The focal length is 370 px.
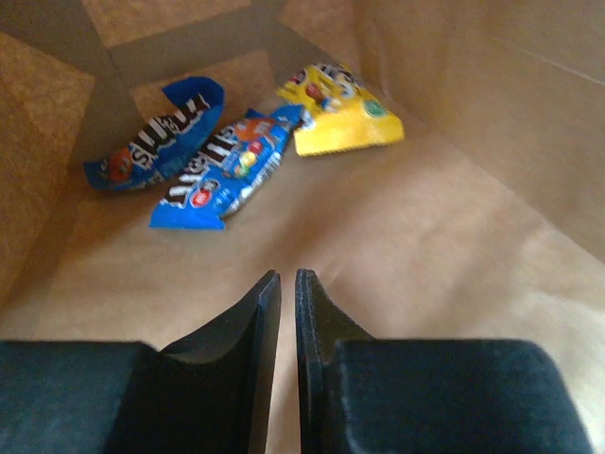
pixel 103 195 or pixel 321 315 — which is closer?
pixel 321 315

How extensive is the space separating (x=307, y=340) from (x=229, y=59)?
236 mm

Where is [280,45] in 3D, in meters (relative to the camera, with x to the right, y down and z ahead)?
(-0.018, -0.133, 0.263)

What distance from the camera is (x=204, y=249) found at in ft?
0.720

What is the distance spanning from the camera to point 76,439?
28 mm

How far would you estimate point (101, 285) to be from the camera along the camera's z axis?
0.706 feet

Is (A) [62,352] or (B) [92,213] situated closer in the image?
(A) [62,352]

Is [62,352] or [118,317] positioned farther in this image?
[118,317]

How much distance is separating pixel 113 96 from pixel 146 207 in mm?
82

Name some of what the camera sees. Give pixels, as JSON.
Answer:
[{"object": "yellow packet", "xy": [336, 109]}]

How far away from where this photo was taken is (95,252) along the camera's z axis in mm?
231

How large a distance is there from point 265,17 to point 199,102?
0.237 ft

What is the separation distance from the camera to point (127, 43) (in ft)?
0.777

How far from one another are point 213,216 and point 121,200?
3.46 inches

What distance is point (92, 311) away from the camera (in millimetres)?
206

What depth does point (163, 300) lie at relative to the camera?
0.202 metres

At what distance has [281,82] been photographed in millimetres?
277

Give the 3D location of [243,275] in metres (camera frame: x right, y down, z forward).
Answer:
(-0.034, 0.024, 0.202)
